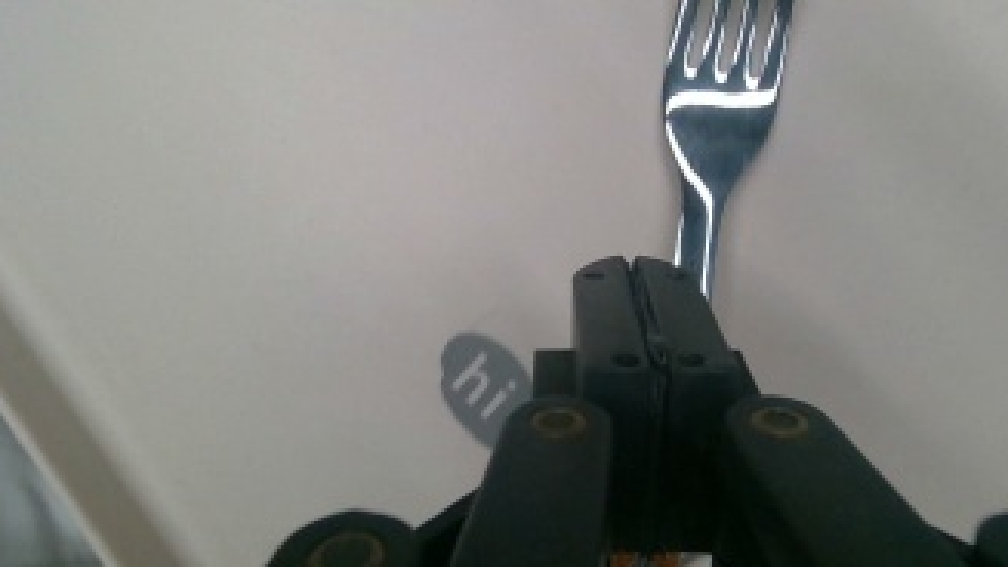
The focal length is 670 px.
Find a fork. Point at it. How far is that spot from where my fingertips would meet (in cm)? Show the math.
Where the fingertips would meet: pixel (625, 309), depth ≈ 11.2 cm
Fork: pixel (719, 90), depth ≈ 14.5 cm
Forward = object depth - fingertip depth = 14.5 - 11.2 = 3.3 cm
Right of the fingertips ≈ 2.3 cm
Down from the fingertips ≈ -4.5 cm
Distance = √(forward² + right² + down²) = √(3.3² + 2.3² + (-4.5)²) = 6.0 cm
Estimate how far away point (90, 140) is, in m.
0.160
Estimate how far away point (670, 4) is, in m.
0.147
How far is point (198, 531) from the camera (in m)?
0.154
